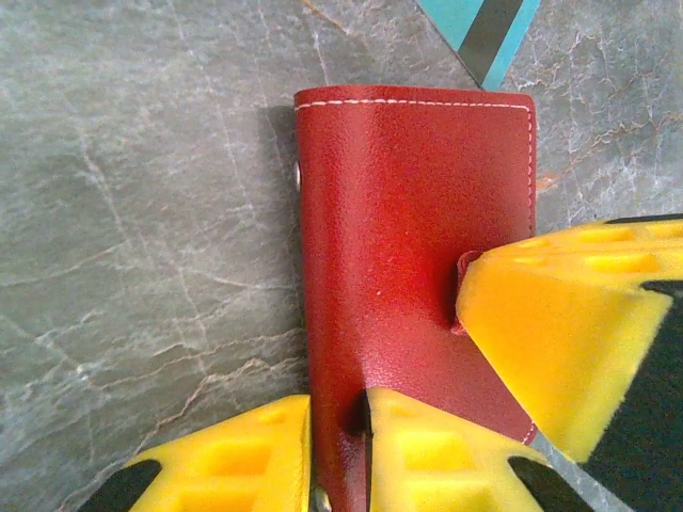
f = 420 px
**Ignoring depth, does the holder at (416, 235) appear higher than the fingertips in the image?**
yes

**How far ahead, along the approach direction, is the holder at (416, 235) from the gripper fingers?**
0.6in

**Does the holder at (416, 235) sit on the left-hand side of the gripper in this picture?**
no

